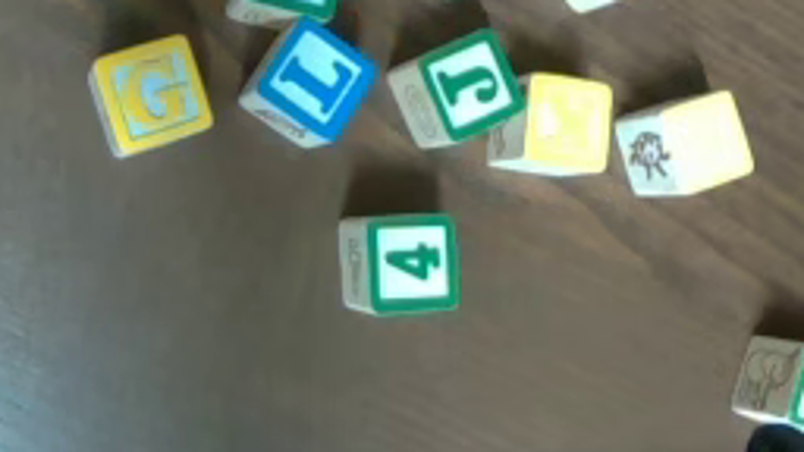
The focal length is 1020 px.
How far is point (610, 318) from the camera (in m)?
0.372
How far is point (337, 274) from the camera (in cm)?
35.1
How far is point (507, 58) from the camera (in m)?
0.338
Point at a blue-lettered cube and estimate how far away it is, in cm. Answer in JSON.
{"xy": [306, 92], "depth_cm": 32.2}
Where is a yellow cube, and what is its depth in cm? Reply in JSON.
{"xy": [152, 105], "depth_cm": 31.1}
